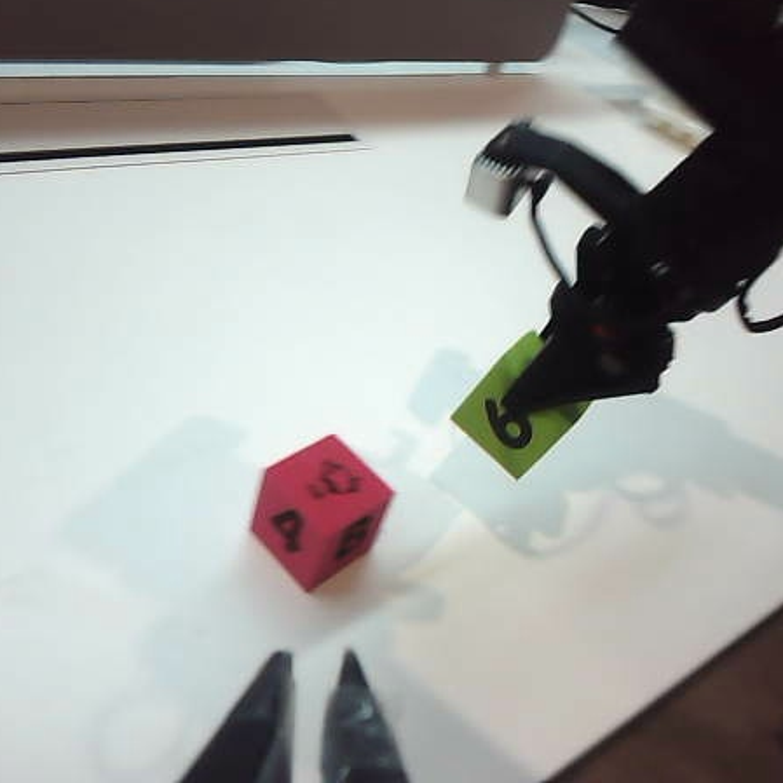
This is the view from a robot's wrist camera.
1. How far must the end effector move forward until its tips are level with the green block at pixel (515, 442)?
28.9 cm.
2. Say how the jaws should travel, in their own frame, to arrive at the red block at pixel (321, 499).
2.9 cm left; 17.3 cm down; 25.1 cm forward.
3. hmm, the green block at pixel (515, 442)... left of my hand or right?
Right.
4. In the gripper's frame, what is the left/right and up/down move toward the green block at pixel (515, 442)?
7.2 cm right; 16.2 cm down.
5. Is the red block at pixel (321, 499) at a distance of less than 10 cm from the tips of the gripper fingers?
No.
